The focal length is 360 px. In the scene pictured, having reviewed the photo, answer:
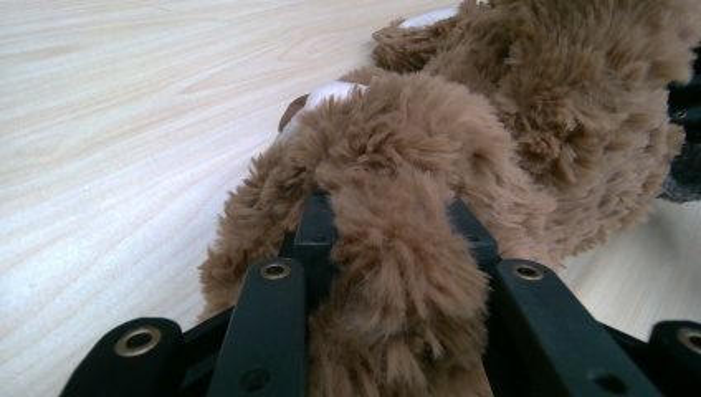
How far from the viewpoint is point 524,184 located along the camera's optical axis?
0.107 meters

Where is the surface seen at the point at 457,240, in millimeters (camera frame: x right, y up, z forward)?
(23, -9, 77)

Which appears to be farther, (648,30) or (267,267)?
(648,30)

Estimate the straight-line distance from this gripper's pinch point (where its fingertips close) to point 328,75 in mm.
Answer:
177

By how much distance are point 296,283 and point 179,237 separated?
0.422ft

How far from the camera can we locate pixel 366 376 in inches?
2.78

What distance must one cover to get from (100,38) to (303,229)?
22.4cm

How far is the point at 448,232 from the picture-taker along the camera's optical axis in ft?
0.259

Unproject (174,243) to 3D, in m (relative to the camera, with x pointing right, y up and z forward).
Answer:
(-0.085, -0.022, 0.173)

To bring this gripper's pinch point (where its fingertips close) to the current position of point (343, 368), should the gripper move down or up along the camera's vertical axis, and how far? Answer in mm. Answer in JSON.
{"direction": "down", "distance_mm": 27}

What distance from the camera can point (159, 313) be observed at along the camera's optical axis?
6.18 inches

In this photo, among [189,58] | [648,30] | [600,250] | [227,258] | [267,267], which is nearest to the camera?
[267,267]

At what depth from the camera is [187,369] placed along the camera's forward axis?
0.208ft

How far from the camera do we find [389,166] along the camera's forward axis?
0.294 feet

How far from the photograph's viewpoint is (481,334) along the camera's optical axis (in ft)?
0.235

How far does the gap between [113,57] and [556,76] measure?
0.791ft

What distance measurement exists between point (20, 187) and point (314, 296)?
0.172m

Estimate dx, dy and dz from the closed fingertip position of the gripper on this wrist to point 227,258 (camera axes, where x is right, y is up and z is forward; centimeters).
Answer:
(-5.0, -1.3, 0.4)

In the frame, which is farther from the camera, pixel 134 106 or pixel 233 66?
pixel 233 66

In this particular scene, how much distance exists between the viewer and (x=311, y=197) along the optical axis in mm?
96

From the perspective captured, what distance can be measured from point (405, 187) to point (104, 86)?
0.667 feet

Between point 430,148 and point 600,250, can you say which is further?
point 600,250

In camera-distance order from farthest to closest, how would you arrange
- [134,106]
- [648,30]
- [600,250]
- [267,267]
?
[600,250], [134,106], [648,30], [267,267]

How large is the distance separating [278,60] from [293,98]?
0.118 ft

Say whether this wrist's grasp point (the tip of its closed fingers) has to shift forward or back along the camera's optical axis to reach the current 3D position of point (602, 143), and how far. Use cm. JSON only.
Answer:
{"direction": "forward", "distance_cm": 3.1}

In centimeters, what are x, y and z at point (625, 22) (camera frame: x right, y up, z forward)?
(10.8, 6.8, 13.9)

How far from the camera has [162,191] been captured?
0.184 metres
